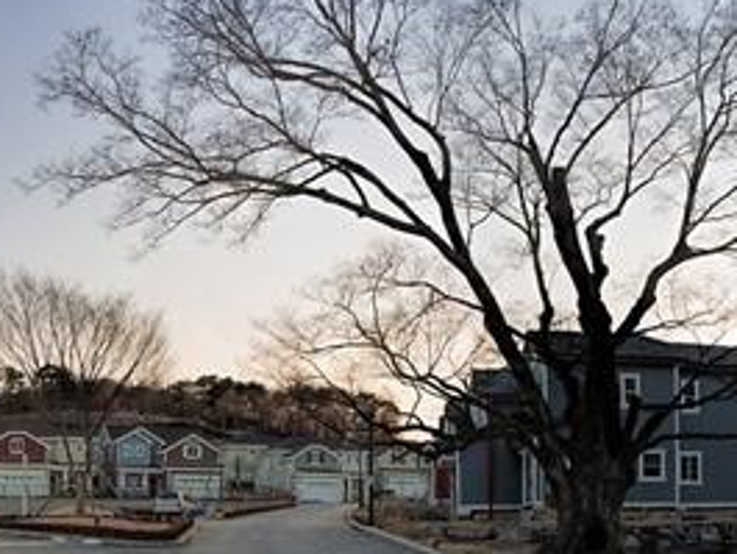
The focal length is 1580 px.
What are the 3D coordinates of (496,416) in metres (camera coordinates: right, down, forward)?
(3.00, 3.27, 37.07)

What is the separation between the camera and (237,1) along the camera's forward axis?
34.5 meters

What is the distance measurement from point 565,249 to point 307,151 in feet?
20.0

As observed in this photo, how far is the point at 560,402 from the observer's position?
58275mm

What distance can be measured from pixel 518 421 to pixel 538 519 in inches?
626

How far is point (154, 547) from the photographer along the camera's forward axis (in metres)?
41.1

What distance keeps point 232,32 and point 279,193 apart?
3.62 m

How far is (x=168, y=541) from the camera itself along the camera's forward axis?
4319cm

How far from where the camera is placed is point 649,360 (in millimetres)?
58549

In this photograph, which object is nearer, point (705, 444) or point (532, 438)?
point (532, 438)

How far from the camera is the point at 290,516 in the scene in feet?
243

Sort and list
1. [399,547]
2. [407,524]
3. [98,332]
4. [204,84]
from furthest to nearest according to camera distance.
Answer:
[98,332] > [407,524] > [399,547] > [204,84]

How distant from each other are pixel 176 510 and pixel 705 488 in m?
21.8

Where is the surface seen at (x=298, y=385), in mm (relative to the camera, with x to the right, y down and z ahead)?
(-2026, 3222, 47513)

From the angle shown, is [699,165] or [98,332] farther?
[98,332]

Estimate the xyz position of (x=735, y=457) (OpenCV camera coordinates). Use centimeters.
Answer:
(1403, 695, 5932)

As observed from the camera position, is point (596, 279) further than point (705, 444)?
No

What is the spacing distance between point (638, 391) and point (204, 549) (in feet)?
75.9

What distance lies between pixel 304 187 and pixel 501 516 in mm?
24858

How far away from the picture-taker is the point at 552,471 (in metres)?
35.9

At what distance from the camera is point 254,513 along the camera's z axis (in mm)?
77495

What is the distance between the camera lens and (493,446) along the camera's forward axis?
58465 millimetres

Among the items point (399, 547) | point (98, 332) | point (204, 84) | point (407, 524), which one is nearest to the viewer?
point (204, 84)
